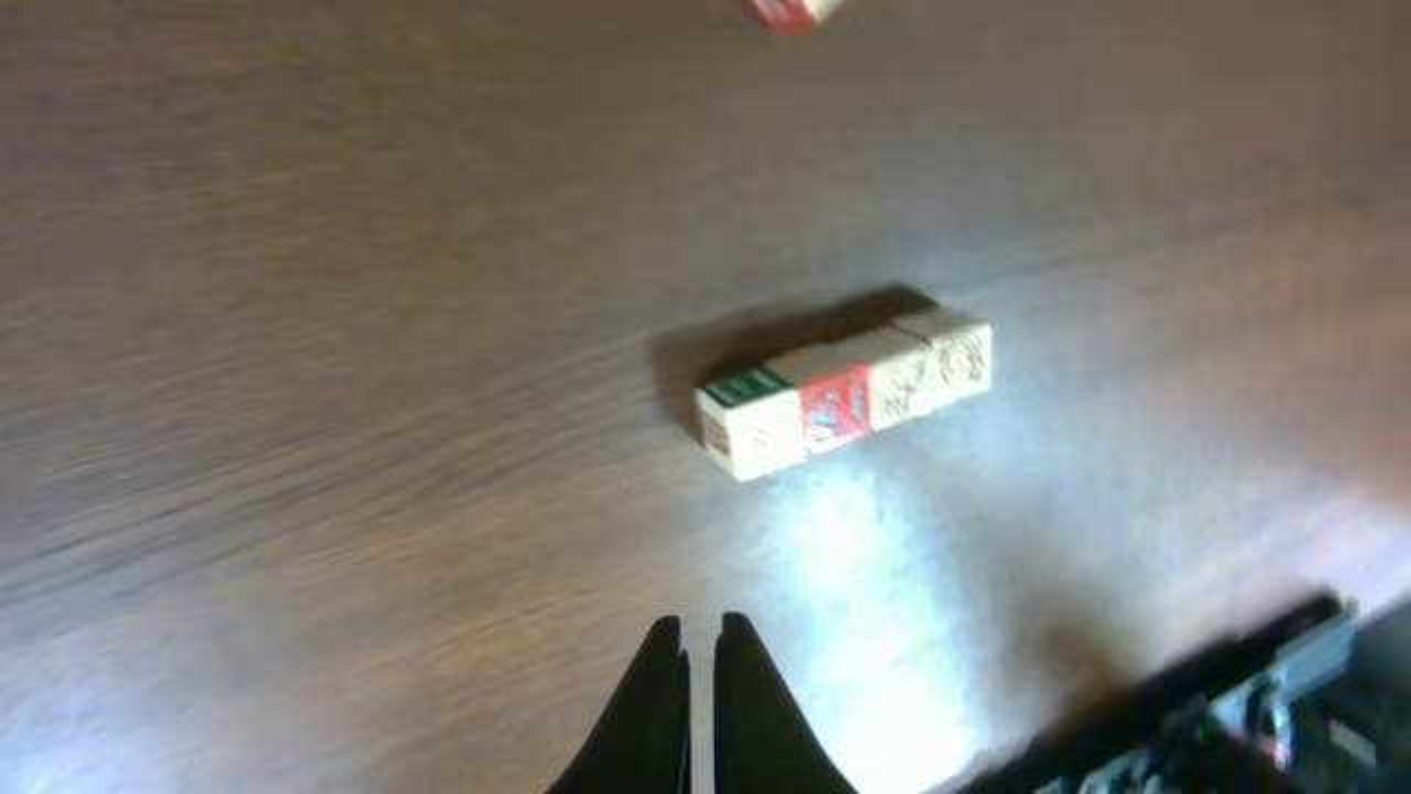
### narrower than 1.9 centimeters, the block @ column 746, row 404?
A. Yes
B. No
B. No

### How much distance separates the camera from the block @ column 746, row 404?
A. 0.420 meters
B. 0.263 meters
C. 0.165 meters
B. 0.263 meters

